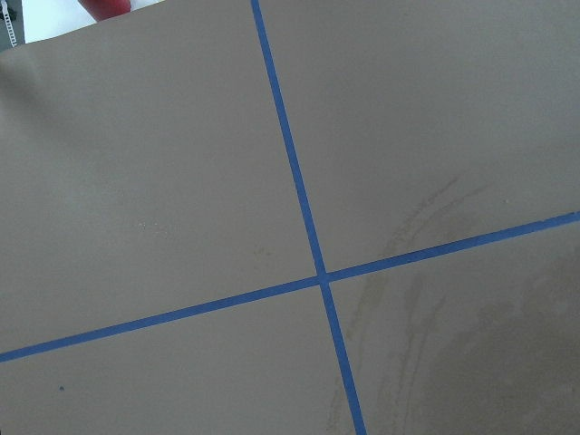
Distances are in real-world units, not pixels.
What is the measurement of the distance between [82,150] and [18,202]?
0.338ft

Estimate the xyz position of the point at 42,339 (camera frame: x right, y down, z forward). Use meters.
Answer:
(-0.287, 0.138, 0.486)

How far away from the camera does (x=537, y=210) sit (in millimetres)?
436

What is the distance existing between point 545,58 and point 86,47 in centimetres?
56.0

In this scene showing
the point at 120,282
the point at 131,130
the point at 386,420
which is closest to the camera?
the point at 386,420

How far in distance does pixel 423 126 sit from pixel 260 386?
0.33m

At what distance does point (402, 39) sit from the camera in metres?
0.49

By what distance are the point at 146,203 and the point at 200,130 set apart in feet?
0.35

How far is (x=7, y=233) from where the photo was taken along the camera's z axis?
0.52m

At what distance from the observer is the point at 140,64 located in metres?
0.54

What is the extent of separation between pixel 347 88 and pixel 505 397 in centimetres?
36.5

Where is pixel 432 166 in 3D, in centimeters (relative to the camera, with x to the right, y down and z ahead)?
(15.5, -5.9, 46.0)

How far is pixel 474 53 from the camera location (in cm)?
47.8

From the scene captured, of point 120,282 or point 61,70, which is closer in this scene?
point 120,282

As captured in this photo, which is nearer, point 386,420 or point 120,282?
point 386,420

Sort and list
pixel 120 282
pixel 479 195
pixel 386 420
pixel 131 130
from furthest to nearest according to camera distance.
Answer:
pixel 131 130
pixel 120 282
pixel 479 195
pixel 386 420

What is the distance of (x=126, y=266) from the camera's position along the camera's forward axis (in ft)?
1.60

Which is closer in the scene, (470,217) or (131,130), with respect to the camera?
(470,217)

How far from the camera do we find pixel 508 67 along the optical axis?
46.9 centimetres

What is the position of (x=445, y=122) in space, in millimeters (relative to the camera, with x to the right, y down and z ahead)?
(172, -108, 467)

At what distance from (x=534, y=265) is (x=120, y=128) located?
496 millimetres

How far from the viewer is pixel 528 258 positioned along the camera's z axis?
1.407 ft

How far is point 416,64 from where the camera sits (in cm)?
48.5
